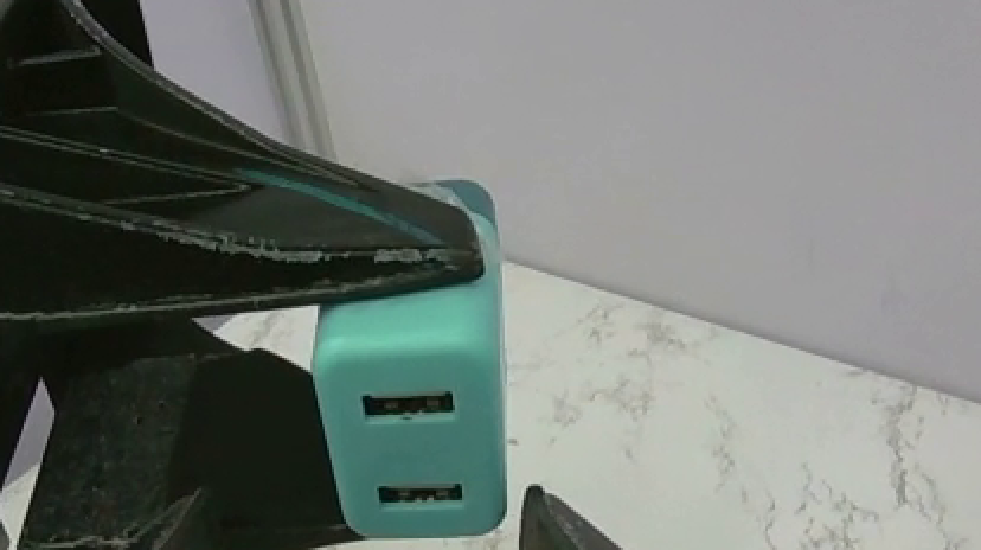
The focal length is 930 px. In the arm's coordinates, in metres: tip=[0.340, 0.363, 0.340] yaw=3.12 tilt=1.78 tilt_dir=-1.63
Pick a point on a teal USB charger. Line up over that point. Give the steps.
Teal USB charger: pixel (408, 368)
Going straight down, the gripper lands at: (367, 517)
Offset right in the picture ≈ 0.012 m
Offset up in the picture ≈ -0.007 m (measured parallel to the ground, though from here the point appears above the landing spot)
Picture right, in the arm's axes = (cos(yaw), sin(yaw)) = (cos(3.12), sin(3.12)) = (-1.000, 0.022)
Picture up, in the arm's axes = (-sin(yaw), cos(yaw)) = (-0.022, -1.000)
Move = offset right · picture right + offset up · picture up = 0.012 · (-1.000, 0.022) + (-0.007) · (-0.022, -1.000) = (-0.012, 0.007) m
Goal = tip + move = (0.340, 0.363) + (-0.012, 0.007) = (0.328, 0.370) m
Distance to move = √((-0.012)² + 0.007²) = 0.014 m
Already lined up (within 0.02 m)? 0.014 < 0.02, so yes
